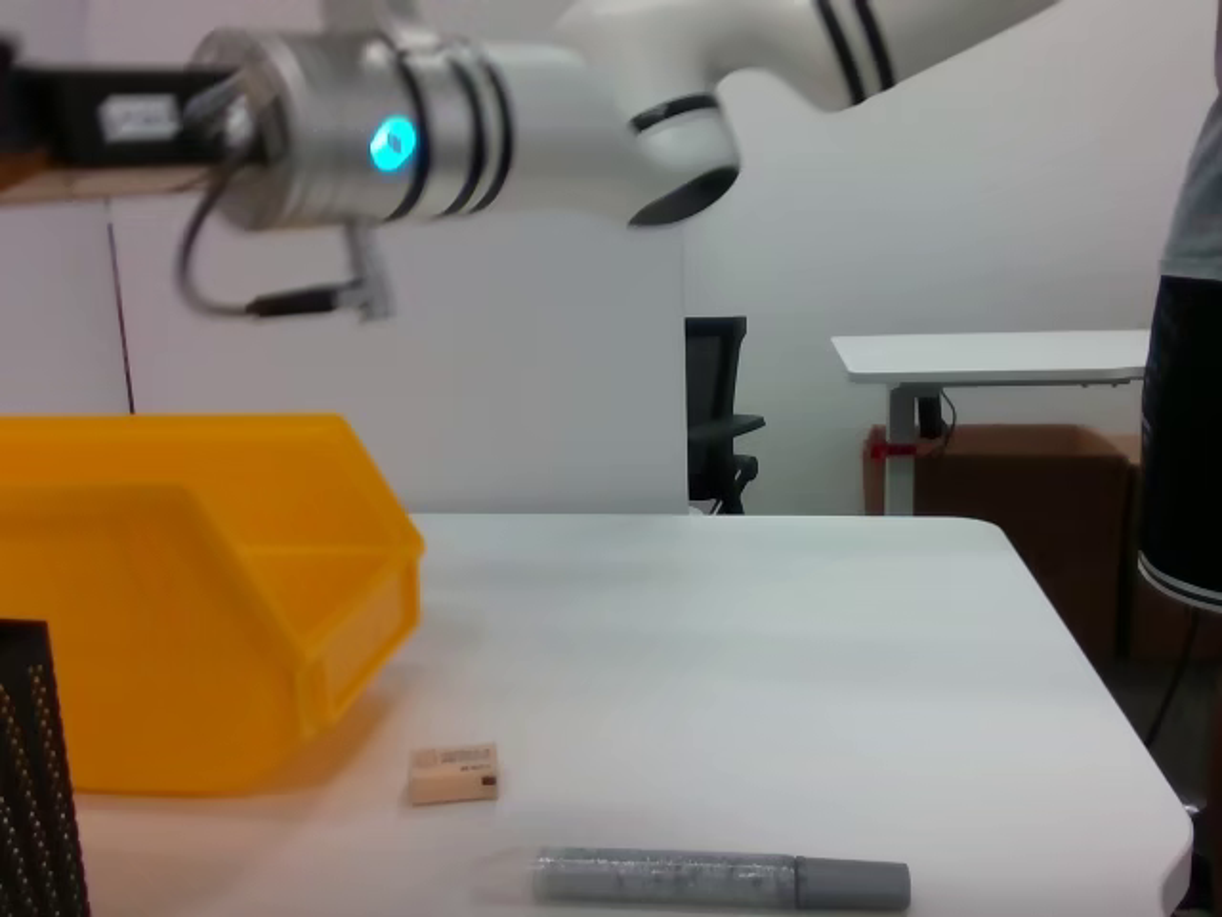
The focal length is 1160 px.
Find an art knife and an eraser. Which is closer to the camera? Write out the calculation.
Art knife: at (716, 881), depth ≈ 34.3 cm
Eraser: at (455, 774), depth ≈ 41.3 cm
Compare the depths: 34.3 < 41.3
Closer: art knife
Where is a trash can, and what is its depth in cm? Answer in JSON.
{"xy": [193, 595], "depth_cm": 39.6}
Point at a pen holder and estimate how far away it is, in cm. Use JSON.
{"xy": [35, 767], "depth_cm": 28.1}
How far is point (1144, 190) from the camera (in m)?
2.57
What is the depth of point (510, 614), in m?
0.61
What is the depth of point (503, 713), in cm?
49.1
